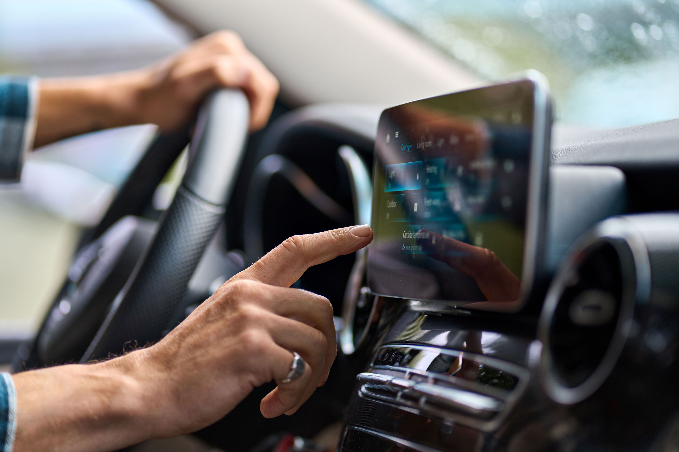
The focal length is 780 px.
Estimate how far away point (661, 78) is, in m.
0.78
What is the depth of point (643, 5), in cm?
78.5
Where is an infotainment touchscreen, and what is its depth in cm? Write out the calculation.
Position in the image: (461, 194)
Edges: (428, 298), (496, 85)
Size in pixels = sqrt((496 - 428)^2 + (298 - 85)^2) = 224 px
Physical size: about 13.2 cm
Depth = focal length * physical size / size in pixels = 780 * 13.2 / 224 = 46.0 cm
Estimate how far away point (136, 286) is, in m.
0.59
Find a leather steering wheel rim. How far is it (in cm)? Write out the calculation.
Position in the image: (153, 250)
Edges: (41, 366), (245, 97)
Size in pixels = sqrt((245 - 41)^2 + (366 - 97)^2) = 338 px
Physical size: about 27.3 cm
Depth = focal length * physical size / size in pixels = 780 * 27.3 / 338 = 63.0 cm
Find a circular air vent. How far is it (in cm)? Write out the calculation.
Position in the image: (591, 310)
Edges: (558, 401), (623, 220)
Size in pixels = sqrt((623 - 558)^2 + (401 - 220)^2) = 192 px
Physical size: about 10.0 cm
Depth = focal length * physical size / size in pixels = 780 * 10.0 / 192 = 40.6 cm
